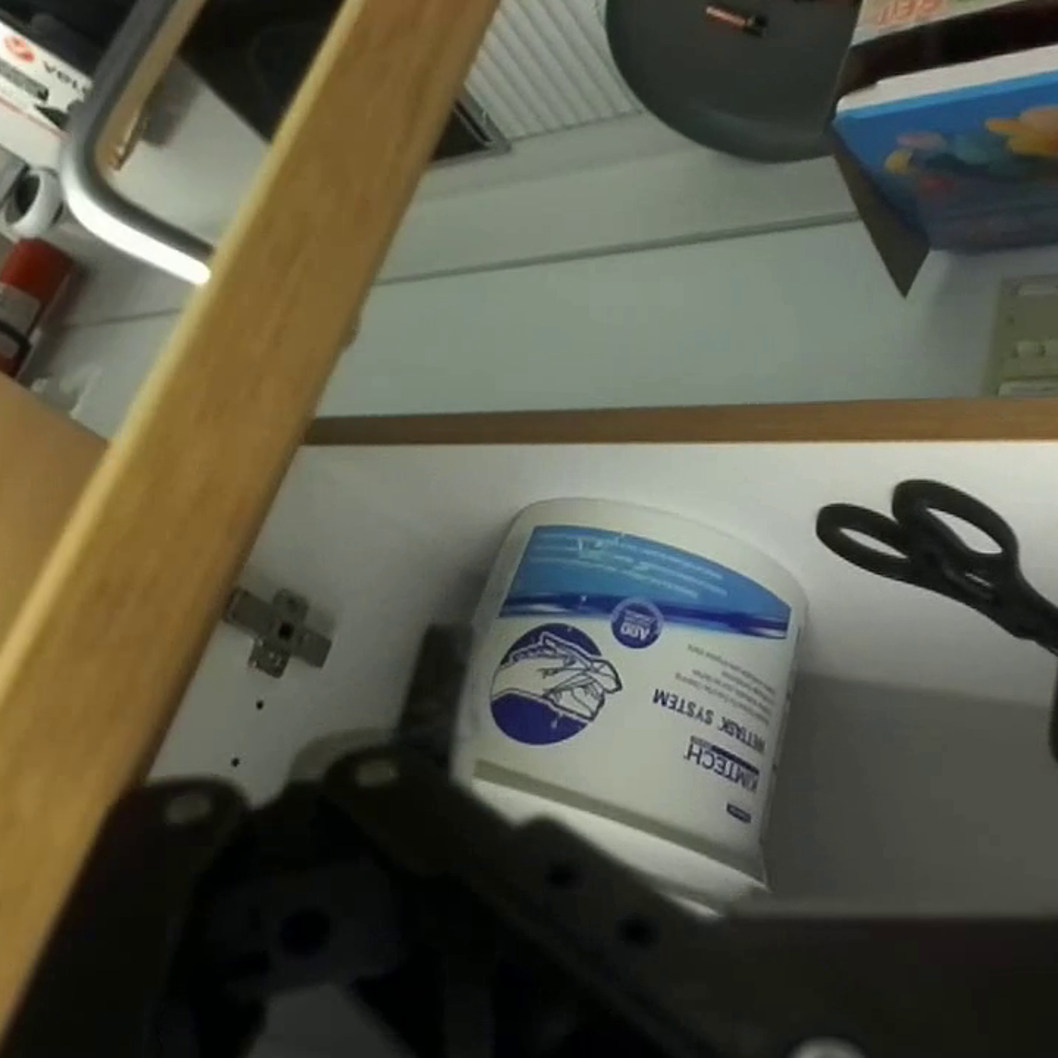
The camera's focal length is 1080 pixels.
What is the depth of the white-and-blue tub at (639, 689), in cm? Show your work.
Actual size: about 14.1 cm
Edge pixels: (608, 820), (655, 509)
Size in the image = sqrt((655 - 608)^2 + (820 - 509)^2) = 315 px
Depth = focal length * actual size / size in the image = 1080 * 14.1 / 315 = 48.3 cm
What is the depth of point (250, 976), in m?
0.11
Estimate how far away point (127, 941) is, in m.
0.09
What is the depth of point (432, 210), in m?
1.27
